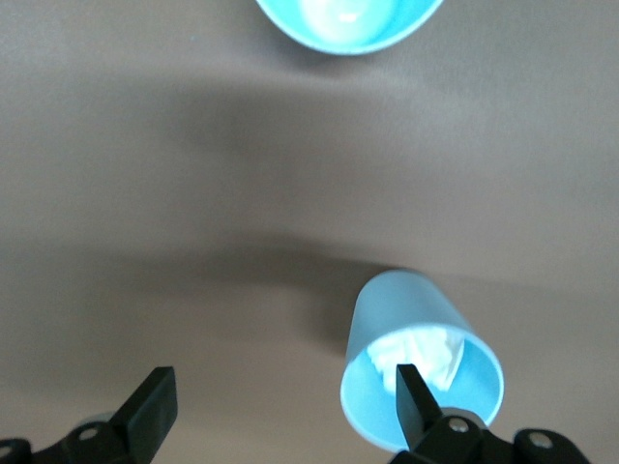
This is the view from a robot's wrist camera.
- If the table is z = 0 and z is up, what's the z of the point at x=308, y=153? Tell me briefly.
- Its height is 0.0 inches.
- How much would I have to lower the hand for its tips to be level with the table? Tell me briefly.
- The drop is 3.8 inches.
